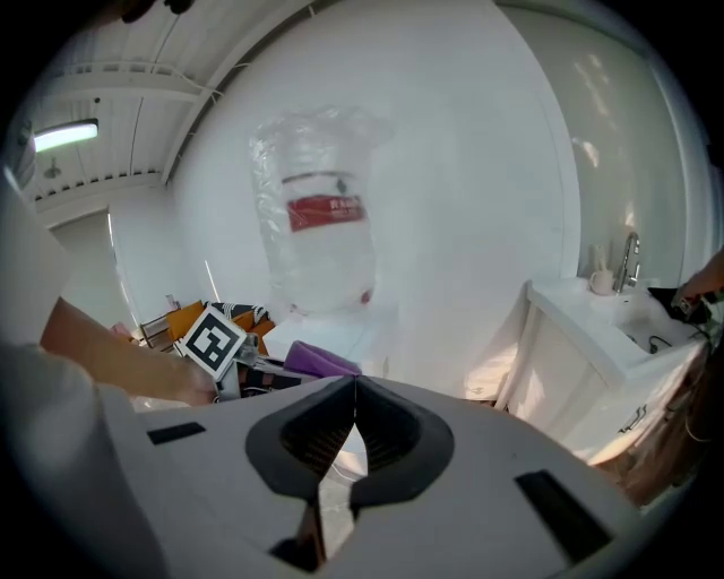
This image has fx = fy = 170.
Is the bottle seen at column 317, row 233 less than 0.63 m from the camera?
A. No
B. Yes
B
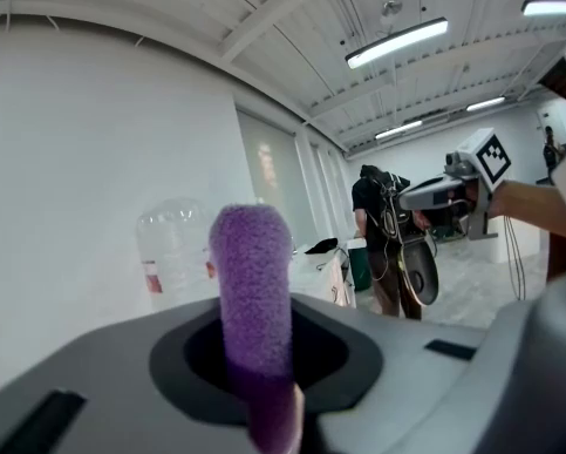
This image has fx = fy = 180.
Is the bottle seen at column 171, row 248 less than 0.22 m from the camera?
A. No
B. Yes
A
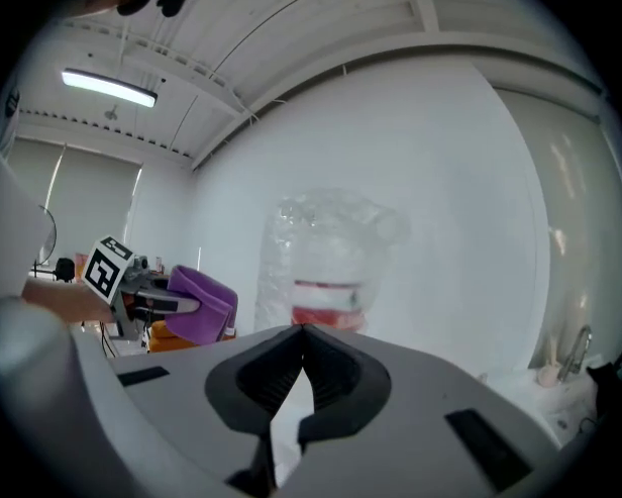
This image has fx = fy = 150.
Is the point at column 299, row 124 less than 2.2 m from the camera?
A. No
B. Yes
B
